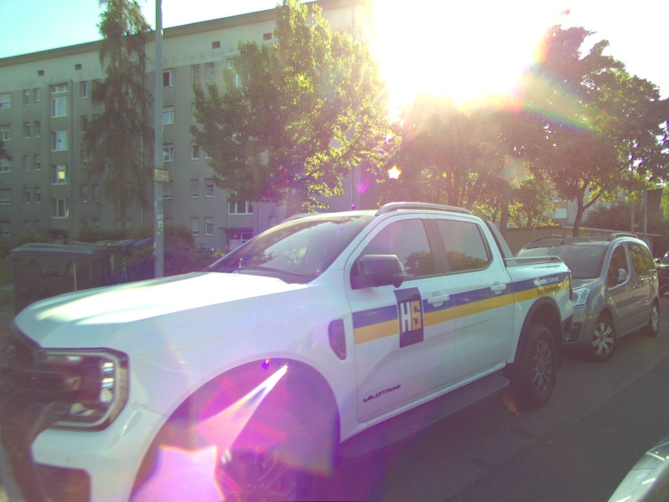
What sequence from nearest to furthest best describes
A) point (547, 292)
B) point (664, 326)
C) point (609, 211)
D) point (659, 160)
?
point (547, 292) → point (664, 326) → point (659, 160) → point (609, 211)

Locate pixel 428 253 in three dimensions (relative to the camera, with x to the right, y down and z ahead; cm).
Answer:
(73, 2, 324)

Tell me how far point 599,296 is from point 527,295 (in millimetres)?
2605

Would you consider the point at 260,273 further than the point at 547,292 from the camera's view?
No

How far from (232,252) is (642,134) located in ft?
73.7

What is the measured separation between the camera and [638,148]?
20350 mm

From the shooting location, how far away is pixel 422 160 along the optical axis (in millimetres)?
21715

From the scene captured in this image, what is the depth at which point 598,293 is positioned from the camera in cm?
615

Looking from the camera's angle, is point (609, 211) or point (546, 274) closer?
point (546, 274)

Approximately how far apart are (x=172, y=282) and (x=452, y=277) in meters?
1.94

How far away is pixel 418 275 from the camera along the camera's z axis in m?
2.88

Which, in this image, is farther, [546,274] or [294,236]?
[546,274]

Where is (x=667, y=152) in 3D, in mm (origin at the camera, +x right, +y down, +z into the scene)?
(14949, -4249, 18965)

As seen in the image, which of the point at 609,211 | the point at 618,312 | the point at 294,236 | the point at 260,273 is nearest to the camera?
the point at 260,273

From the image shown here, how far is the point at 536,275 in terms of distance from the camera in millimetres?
4002

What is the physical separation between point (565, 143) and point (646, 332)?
1054 centimetres

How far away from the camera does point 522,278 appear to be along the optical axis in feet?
12.6

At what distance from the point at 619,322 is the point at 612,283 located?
56cm

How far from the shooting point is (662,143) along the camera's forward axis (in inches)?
742

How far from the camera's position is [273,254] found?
2.87 meters

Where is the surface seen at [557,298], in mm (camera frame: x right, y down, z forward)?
(2258, 458, 4265)

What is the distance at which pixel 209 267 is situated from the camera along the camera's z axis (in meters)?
3.43

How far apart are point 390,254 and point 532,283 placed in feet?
7.03
